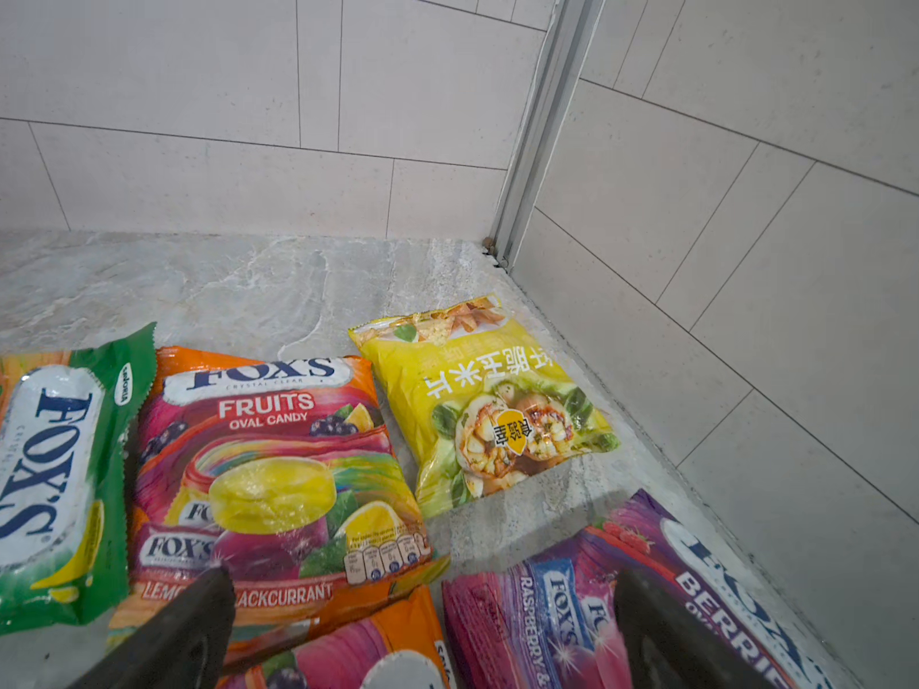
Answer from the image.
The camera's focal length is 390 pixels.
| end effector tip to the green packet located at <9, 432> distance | 19.8 cm |
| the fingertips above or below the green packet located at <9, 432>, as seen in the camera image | below |
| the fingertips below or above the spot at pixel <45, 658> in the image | above |
